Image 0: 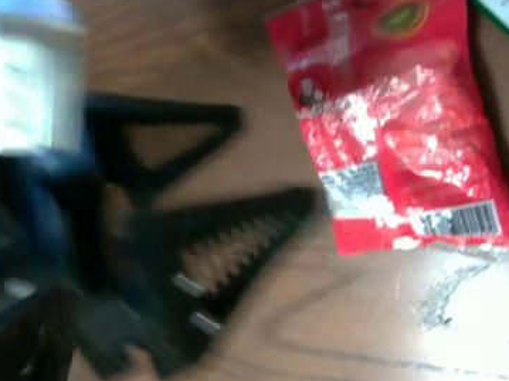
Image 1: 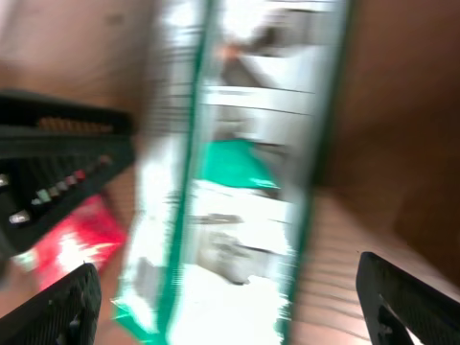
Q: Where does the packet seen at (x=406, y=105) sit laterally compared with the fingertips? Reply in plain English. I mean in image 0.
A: Lining my fingers up with the packet seen at (x=406, y=105) takes a sideways move of 2.2 inches to the right.
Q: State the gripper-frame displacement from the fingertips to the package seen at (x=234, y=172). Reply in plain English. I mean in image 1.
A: The three-part move needed to put the fingertips on the package seen at (x=234, y=172) is 0.2 inches to the right, 0.4 inches up and 2.3 inches forward.
